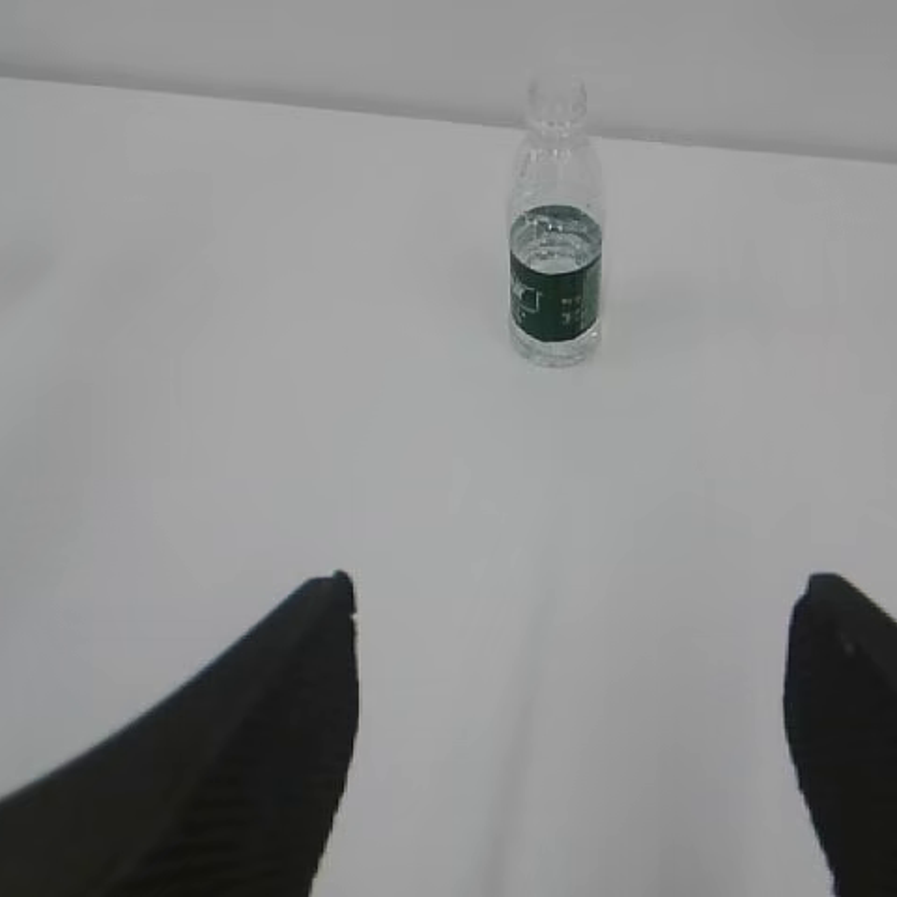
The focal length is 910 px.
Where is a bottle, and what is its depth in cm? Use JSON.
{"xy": [557, 191], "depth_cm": 49.7}
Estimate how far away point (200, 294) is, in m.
0.610
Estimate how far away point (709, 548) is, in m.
0.494
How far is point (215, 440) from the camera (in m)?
0.531
